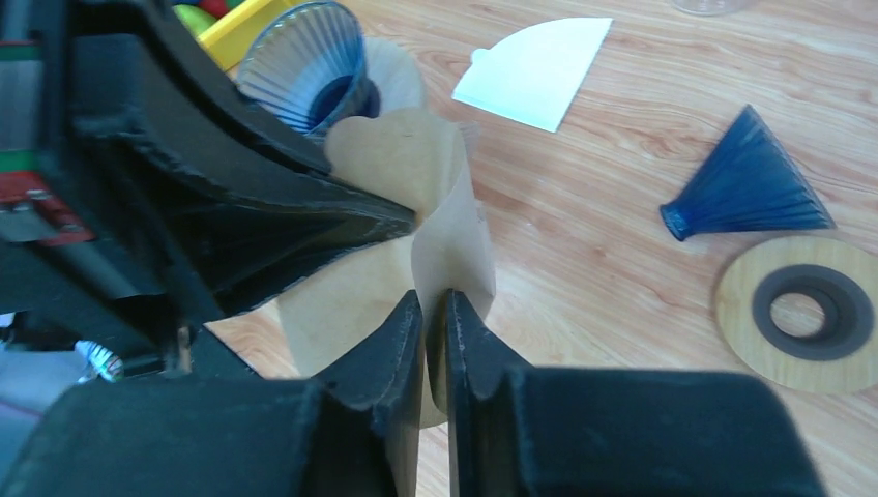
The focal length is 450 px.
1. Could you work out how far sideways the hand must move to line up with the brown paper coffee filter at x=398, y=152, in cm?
Left: 0.8 centimeters.
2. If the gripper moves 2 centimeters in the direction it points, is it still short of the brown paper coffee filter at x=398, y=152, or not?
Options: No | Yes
Yes
